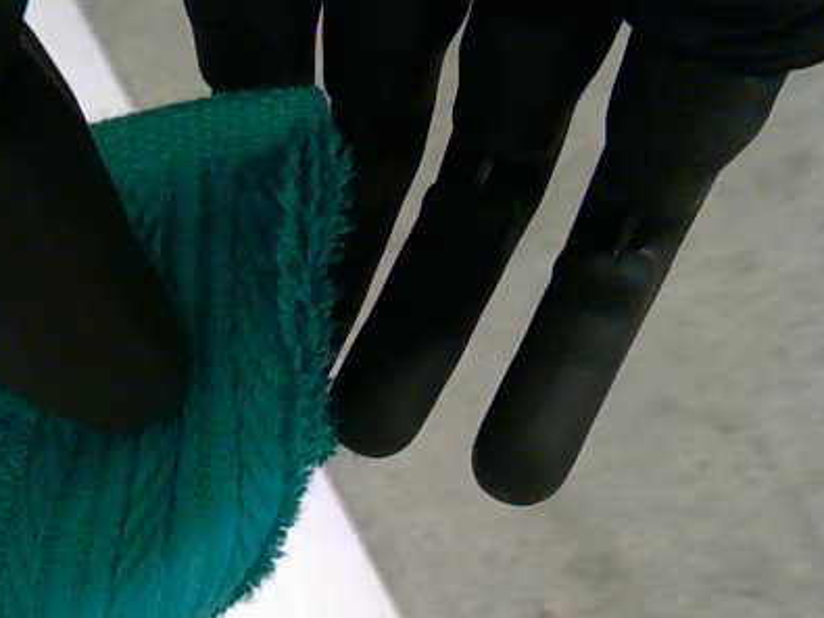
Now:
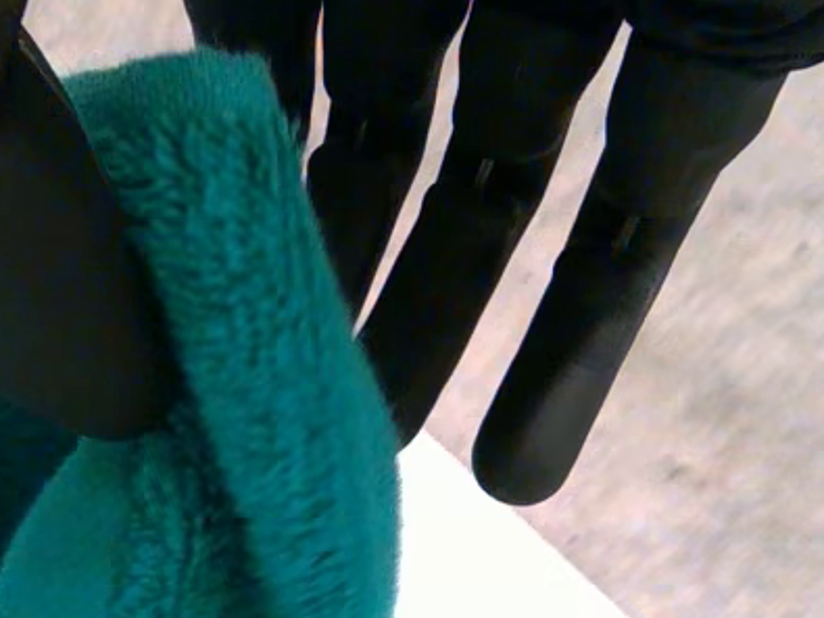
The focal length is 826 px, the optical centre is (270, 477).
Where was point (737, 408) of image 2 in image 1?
[610, 579]
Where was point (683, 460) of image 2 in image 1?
[551, 607]
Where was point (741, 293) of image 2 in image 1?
[646, 482]
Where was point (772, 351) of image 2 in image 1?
[655, 541]
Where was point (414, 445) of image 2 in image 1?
[326, 512]
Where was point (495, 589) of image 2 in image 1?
out of view
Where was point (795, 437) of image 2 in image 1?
out of view
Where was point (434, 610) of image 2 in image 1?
out of view
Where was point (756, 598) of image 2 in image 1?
out of view
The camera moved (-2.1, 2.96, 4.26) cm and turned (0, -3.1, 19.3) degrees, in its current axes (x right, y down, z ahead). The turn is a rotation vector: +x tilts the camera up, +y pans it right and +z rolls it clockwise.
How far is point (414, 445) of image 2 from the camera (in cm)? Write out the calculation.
In image 1: (326, 512)
Lens distortion: small
Without the rotation = (326, 512) rotated by (0, 3.1, -19.3) degrees = (379, 484)
Parallax in y = 484 − 445 = 39 px
Pixels from centre = 484 − 477 = 7 px
Depth = (focal length × move down − pixels from centre × move ahead) ÷ parallax = (826 × 2.96 − 7 × 4.26) ÷ 39 = (2444.96 − 29.82) ÷ 39 = 2415.14 ÷ 39 = 61.9 cm
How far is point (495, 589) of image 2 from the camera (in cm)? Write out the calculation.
In image 1: out of view, so can't triangulate
Estimated depth ≈ 51.2 cm
